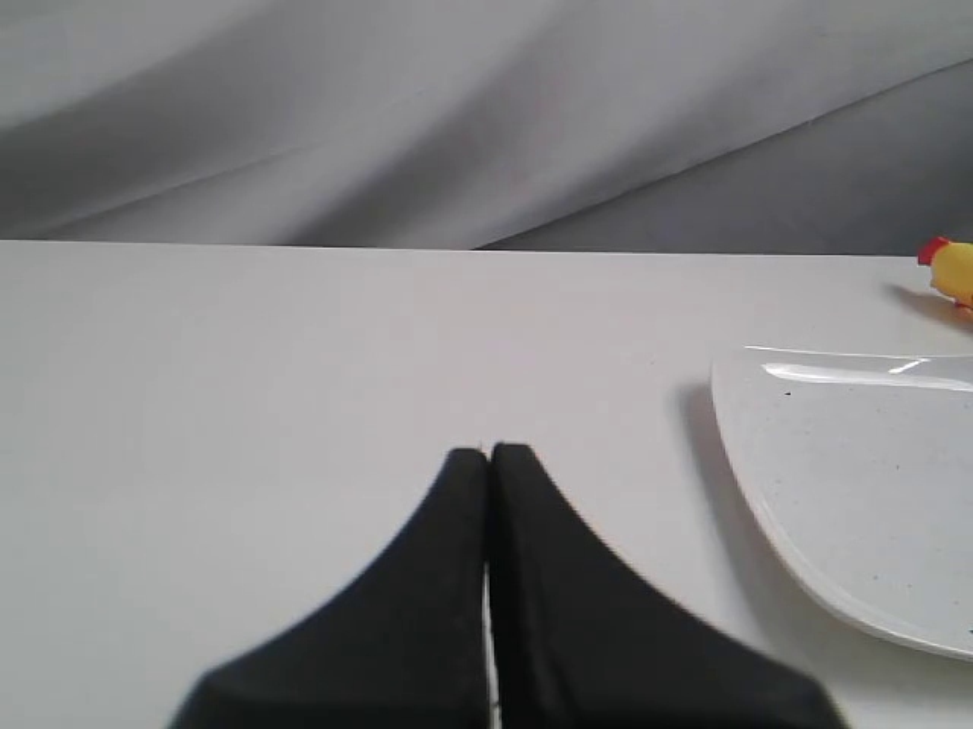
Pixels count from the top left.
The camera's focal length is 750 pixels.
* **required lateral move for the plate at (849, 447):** Right
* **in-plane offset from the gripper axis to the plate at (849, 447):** 19.2cm right, then 12.6cm down
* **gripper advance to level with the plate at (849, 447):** 25.2cm
